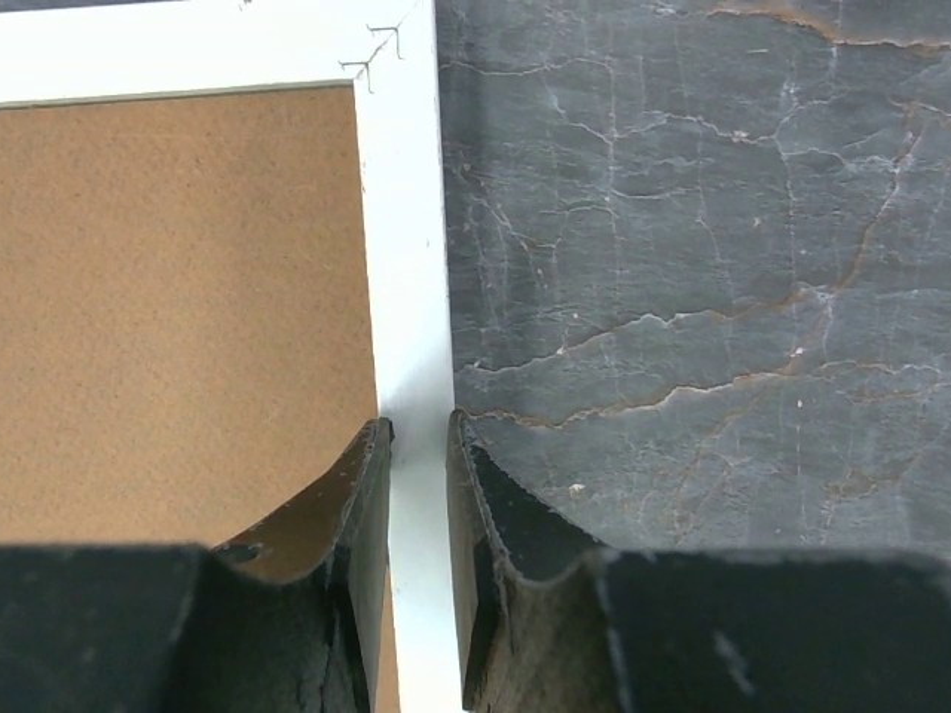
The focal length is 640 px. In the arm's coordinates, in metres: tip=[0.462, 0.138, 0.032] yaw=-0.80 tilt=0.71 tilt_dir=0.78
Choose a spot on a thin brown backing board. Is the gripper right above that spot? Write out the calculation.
Thin brown backing board: at (86, 363)
Going straight down, the gripper lands at: (416, 423)
Offset right in the picture ≈ -0.081 m
Offset up in the picture ≈ 0.014 m
Picture right, in the arm's axes = (cos(yaw), sin(yaw)) = (cos(-0.80), sin(-0.80)) = (0.697, -0.717)
Picture up, in the arm's axes = (-sin(yaw), cos(yaw)) = (0.717, 0.697)
Move = offset right × picture right + offset up × picture up = -0.081 × (0.697, -0.717) + 0.014 × (0.717, 0.697) = (-0.046, 0.068) m
Target = tip + move = (0.462, 0.138) + (-0.046, 0.068) = (0.416, 0.206) m
Distance to move = √((-0.046)² + 0.068²) = 0.082 m
Lined up (within 0.02 m)? 0.082 ≥ 0.02, so no
